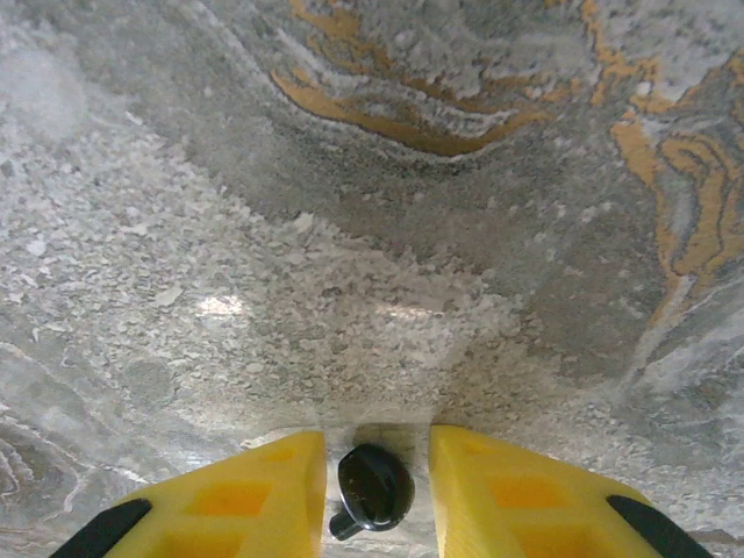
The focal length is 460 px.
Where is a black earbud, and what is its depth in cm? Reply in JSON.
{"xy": [372, 486], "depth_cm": 9.1}
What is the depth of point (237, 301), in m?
0.079
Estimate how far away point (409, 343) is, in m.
0.080
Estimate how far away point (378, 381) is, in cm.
8.6
